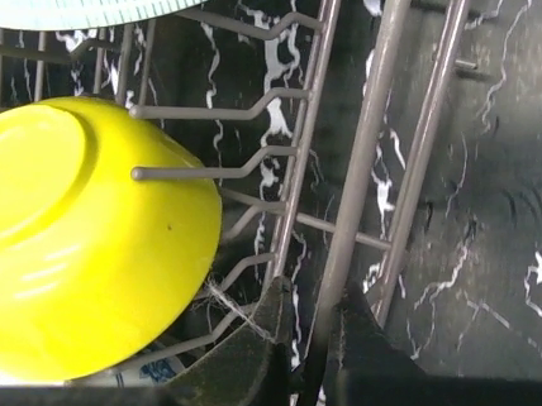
Question: Depth of the point at (88, 345) from the viewer?
Answer: 7.7 in

Question: What's the z-distance of the point at (399, 205) from the camera?
Answer: 10.4 in

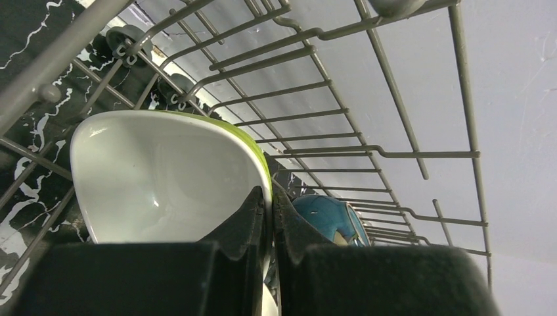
Question: Depth of the point at (322, 109) from the viewer?
Answer: 13.0 in

Question: What's the z-distance of the point at (517, 116) from the camera?
Answer: 10.3 in

